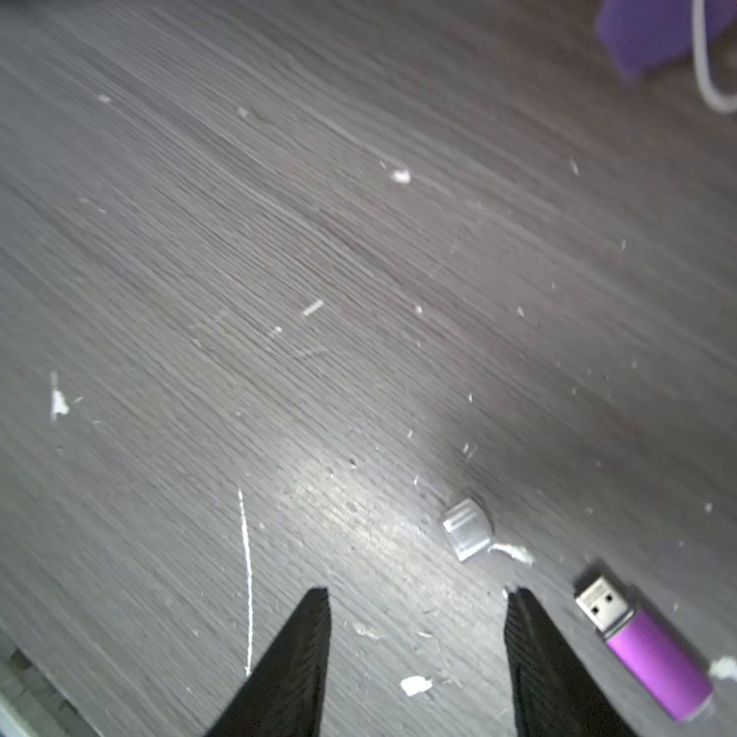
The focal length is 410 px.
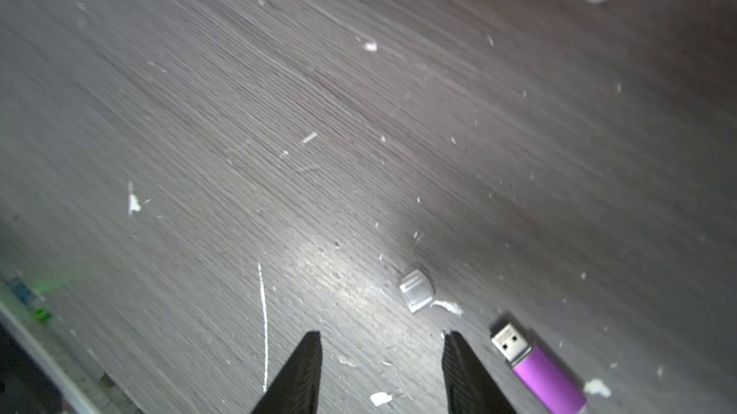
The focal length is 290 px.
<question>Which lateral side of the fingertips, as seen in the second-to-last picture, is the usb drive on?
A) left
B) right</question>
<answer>B</answer>
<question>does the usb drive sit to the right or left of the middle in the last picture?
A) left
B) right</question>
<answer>B</answer>
